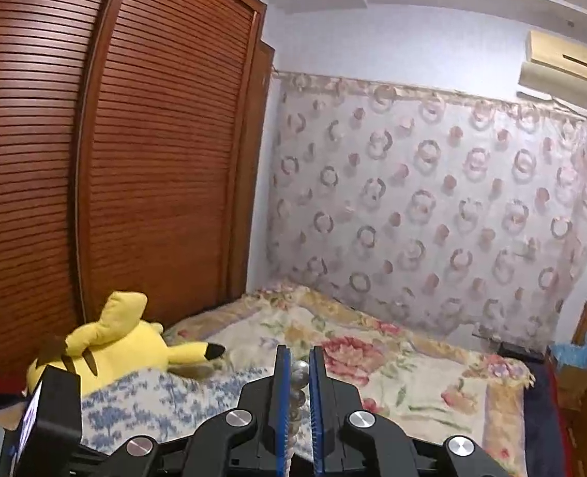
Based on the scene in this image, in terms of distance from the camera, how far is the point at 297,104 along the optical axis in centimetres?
221.5

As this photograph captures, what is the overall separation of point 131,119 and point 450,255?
185.0 cm

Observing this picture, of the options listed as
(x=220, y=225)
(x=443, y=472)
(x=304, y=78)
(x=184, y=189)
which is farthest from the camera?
(x=304, y=78)

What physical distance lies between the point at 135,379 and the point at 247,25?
1400 millimetres

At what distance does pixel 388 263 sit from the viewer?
6.701 feet

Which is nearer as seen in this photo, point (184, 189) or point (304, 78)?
point (184, 189)

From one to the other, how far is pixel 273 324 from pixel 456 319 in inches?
51.70

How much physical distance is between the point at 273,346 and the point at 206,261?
477 millimetres

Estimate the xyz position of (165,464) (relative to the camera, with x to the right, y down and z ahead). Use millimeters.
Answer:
(-32, 54, 59)

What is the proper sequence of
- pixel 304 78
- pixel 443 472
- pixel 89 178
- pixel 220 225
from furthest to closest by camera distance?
pixel 304 78 → pixel 220 225 → pixel 89 178 → pixel 443 472

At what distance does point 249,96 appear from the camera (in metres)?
1.30

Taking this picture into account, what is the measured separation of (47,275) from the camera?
0.72m

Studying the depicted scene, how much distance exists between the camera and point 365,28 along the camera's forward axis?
75.49 inches

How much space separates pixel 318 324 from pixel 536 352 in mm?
1523

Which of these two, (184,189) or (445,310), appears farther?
(445,310)

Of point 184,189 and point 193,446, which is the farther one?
point 184,189

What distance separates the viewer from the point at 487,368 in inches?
41.31

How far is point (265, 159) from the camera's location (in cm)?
235.5

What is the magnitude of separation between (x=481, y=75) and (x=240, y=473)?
2264 millimetres

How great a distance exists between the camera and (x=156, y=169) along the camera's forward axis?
1.00 meters

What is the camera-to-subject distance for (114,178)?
855mm

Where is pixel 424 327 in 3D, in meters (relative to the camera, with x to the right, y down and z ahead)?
(0.890, 0.585, 1.962)

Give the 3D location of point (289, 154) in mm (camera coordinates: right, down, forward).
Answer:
(-28, -614, 2288)
